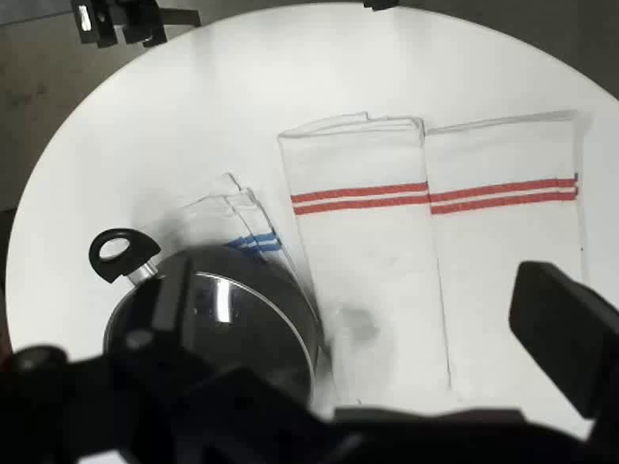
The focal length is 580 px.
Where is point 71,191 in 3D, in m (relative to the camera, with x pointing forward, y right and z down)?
(0.722, -0.306, -0.053)

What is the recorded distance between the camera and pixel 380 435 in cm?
9.5

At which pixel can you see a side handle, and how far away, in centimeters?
(142, 250), 61.8 centimeters

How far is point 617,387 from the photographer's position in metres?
0.105

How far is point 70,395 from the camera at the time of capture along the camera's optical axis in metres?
0.097

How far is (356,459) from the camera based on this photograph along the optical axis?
3.17 inches

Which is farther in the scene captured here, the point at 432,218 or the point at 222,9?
the point at 222,9

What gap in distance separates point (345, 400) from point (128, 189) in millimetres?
388

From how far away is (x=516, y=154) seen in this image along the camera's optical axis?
0.623 meters

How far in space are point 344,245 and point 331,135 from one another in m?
0.132

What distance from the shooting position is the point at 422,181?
64.8 cm

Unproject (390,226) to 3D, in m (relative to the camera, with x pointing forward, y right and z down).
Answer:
(0.672, 0.090, -0.007)

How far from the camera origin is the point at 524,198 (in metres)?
0.640

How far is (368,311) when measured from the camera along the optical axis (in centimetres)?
71.7

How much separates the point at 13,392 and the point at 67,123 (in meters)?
0.664

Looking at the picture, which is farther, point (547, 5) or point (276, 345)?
point (547, 5)

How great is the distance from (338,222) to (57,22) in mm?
1074

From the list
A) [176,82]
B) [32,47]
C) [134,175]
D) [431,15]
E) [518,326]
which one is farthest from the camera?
[32,47]
